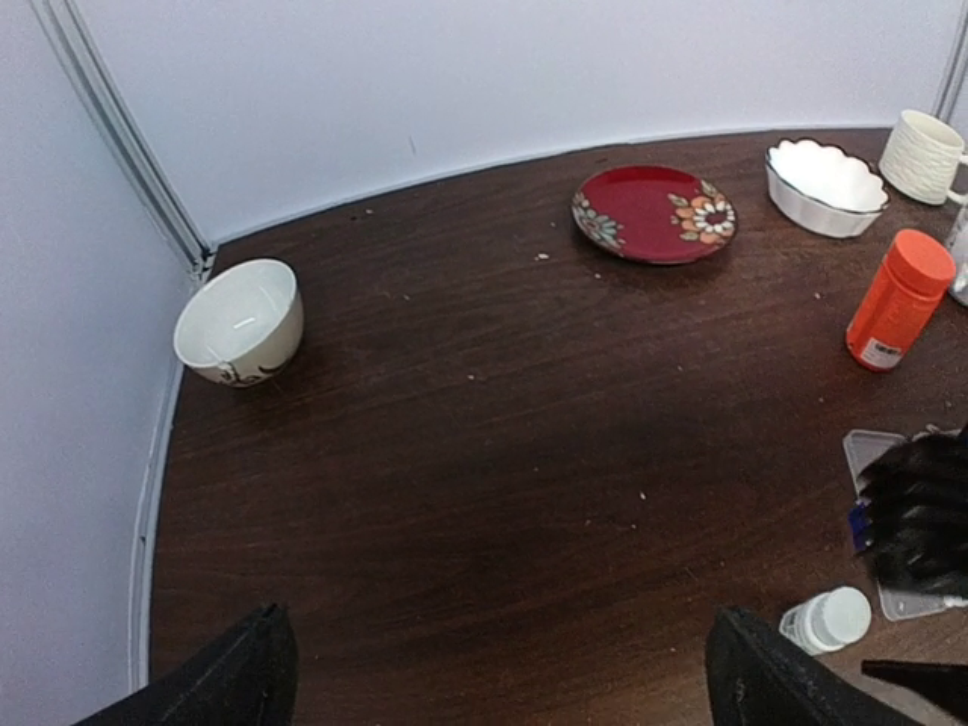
Input: Dragging the orange bottle seen at <915, 273> to the left in the image: toward the centre or away from the centre?
Output: Toward the centre.
Input: Before grasping, the arm should get the small white bottle seen at <832, 620> into the image centre. Should the camera yaw right or left?
Output: Right.
